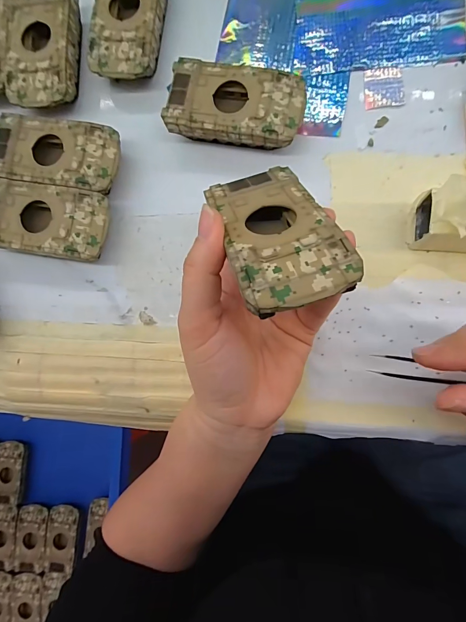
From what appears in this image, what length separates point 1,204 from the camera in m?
0.251

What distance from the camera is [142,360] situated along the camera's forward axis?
0.778 ft

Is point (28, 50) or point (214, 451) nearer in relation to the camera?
point (214, 451)

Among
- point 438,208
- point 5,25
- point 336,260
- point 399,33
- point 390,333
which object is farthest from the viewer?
point 5,25

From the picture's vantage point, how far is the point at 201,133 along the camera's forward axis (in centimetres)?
24.0

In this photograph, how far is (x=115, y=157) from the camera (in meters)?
0.248

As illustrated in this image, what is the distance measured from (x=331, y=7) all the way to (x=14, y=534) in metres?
0.779

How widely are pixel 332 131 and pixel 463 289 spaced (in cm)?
14.8

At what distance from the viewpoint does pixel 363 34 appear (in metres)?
0.246

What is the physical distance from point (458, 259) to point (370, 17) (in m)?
0.195

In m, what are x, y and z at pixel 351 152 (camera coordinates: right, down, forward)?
(0.088, -0.117, 0.238)

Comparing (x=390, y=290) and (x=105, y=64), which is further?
(x=105, y=64)

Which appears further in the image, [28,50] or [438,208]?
[28,50]

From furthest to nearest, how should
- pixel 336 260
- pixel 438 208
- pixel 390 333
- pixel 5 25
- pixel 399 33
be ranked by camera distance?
pixel 5 25, pixel 399 33, pixel 390 333, pixel 438 208, pixel 336 260

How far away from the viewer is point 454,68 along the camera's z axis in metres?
0.233

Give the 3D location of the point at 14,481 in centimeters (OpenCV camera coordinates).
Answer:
(-35.1, 27.7, 53.4)

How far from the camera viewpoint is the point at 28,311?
0.873 ft

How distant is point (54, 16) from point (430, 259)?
1.099ft

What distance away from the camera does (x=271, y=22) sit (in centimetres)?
26.1

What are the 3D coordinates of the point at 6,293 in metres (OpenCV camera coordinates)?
(-0.180, -0.013, 0.270)

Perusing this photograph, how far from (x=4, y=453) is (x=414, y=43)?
0.733 m

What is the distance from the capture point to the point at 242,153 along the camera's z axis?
0.823 ft

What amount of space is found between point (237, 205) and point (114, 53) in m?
0.186
